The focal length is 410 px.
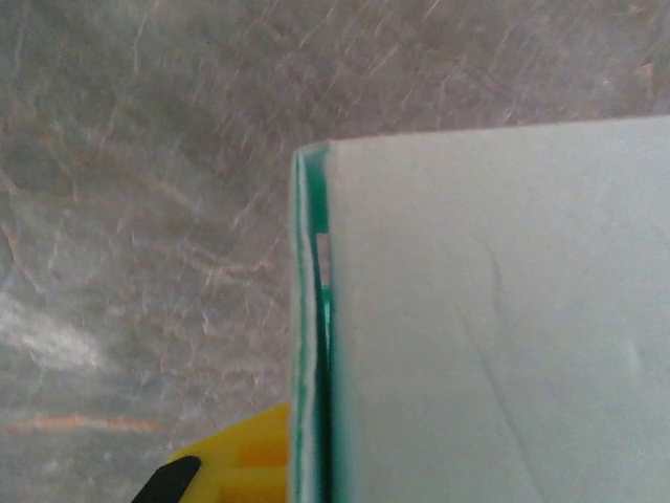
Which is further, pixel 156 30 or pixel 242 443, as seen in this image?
pixel 156 30

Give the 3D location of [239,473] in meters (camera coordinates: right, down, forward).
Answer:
(-0.013, 0.033, 0.061)

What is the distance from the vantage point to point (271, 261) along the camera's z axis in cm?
18.6

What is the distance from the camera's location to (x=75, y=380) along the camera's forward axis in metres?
0.165

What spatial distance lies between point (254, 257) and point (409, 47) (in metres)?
0.110

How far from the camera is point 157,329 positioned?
0.173 meters

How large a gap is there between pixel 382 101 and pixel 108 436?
19.4 centimetres

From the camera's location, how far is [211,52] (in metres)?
0.135

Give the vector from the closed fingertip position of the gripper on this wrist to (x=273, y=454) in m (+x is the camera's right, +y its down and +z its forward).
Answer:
(-0.011, 0.001, -0.021)

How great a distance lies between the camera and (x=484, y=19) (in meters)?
0.183

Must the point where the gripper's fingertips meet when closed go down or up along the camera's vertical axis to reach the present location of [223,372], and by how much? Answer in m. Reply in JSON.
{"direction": "down", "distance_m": 0.025}

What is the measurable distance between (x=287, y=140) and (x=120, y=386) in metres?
0.127

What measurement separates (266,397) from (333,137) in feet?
0.474

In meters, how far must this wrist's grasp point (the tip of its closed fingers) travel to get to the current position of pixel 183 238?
0.097

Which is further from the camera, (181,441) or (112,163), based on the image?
(181,441)

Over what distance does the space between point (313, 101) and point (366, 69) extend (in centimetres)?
2.6

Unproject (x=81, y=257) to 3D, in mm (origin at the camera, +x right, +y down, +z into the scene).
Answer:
(-88, 2, 144)

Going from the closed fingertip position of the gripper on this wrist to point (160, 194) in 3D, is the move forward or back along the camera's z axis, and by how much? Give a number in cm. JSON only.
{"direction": "forward", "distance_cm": 5.4}

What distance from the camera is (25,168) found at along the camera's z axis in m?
0.124

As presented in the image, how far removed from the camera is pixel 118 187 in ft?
0.458

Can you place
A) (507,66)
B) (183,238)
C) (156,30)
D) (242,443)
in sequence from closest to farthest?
1. (242,443)
2. (156,30)
3. (183,238)
4. (507,66)

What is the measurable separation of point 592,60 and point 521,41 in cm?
6.5

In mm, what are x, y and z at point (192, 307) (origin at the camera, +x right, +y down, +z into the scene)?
(-59, 24, 177)

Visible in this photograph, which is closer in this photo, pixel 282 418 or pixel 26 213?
pixel 282 418

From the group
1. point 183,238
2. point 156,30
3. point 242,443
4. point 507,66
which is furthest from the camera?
point 507,66

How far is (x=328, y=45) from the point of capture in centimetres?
15.3

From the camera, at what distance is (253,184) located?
16.4cm
